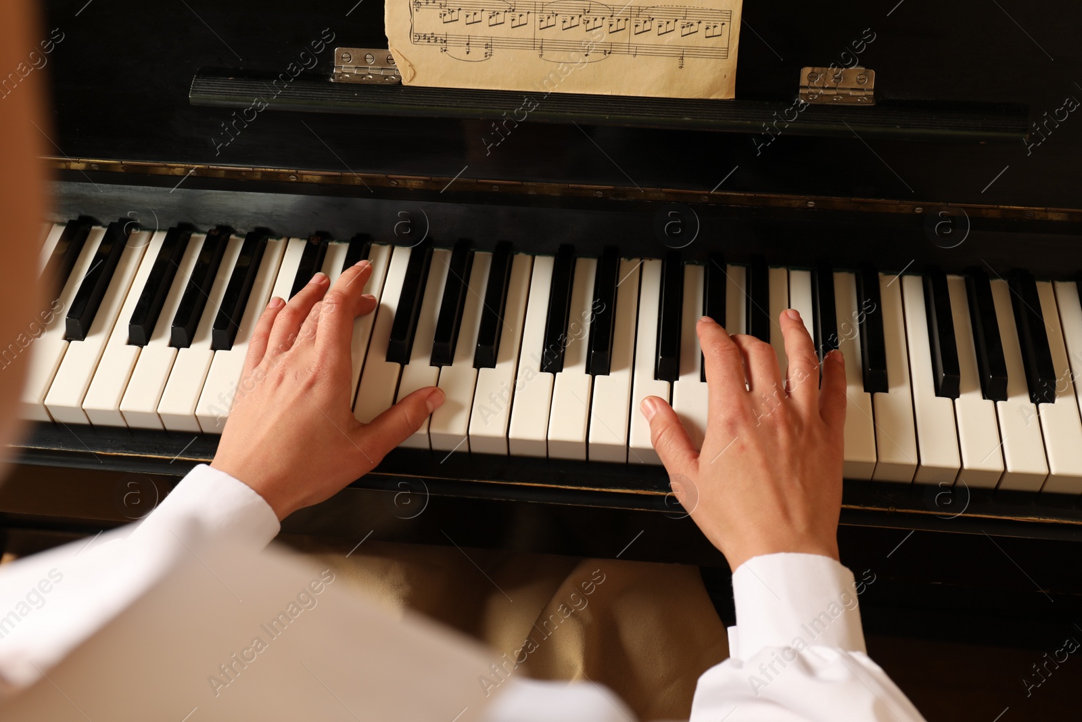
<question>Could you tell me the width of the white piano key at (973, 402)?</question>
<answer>Roughly 2.4 cm</answer>
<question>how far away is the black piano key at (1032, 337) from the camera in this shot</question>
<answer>Roughly 62.9 cm</answer>
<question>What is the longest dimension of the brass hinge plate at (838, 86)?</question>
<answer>Roughly 4.5 cm</answer>
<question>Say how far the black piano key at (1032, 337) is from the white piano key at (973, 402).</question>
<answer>Roughly 6.3 cm</answer>
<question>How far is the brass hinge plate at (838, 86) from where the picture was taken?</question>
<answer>Roughly 60.9 cm</answer>
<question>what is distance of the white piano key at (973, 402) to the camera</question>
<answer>Roughly 61.2 cm</answer>
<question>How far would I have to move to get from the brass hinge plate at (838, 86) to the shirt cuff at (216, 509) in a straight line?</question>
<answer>Roughly 45.6 cm</answer>
